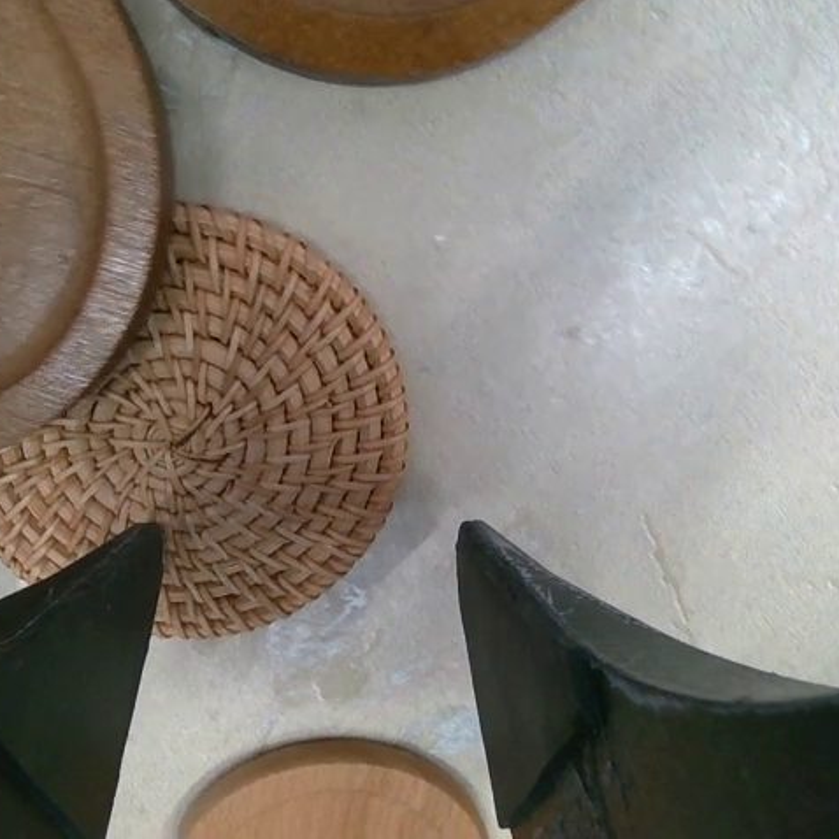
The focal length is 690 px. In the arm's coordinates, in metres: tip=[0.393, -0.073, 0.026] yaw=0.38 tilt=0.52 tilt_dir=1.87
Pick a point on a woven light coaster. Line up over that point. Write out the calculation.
Woven light coaster: pixel (246, 430)
Going straight down, the gripper lands at: (309, 529)
Gap right in the image ≈ -0.014 m
Gap up in the image ≈ 0.023 m
Image right, in the arm's axes = (cos(yaw), sin(yaw)) = (cos(0.38), sin(0.38)) = (0.929, 0.371)
Image up, in the arm's axes = (-sin(yaw), cos(yaw)) = (-0.371, 0.929)
Move = gap right × image right + gap up × image up = -0.014 × (0.929, 0.371) + 0.023 × (-0.371, 0.929) = (-0.022, 0.016) m
Target = tip + move = (0.393, -0.073) + (-0.022, 0.016) = (0.371, -0.057) m
Distance to move = √((-0.022)² + 0.016²) = 0.027 m
Lined up to begin with (within 0.02 m)? 0.027 ≥ 0.02, so no
